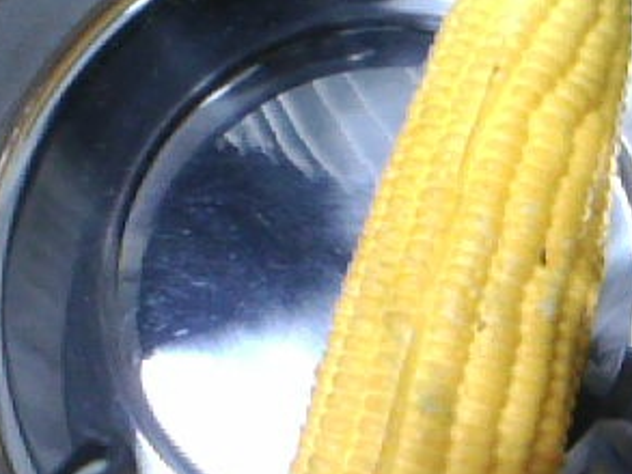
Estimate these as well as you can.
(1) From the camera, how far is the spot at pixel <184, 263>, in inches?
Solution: 10.3
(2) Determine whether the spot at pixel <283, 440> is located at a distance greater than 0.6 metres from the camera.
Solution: No.
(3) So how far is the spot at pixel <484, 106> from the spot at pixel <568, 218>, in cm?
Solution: 2.8
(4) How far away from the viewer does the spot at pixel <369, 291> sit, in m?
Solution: 0.200
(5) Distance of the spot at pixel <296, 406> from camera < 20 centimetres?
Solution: No.
